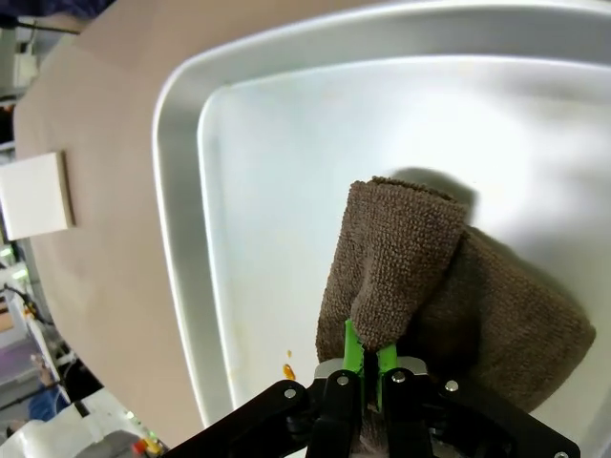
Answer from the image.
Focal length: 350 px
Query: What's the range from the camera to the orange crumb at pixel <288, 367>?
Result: 0.212 meters
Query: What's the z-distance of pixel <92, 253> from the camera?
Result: 0.376 meters
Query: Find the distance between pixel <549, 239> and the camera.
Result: 0.108 meters
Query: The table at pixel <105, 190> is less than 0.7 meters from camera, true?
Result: yes
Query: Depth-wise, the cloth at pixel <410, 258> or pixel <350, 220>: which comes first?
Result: the cloth at pixel <410, 258>
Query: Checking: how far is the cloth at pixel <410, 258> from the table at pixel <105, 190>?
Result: 0.305 meters
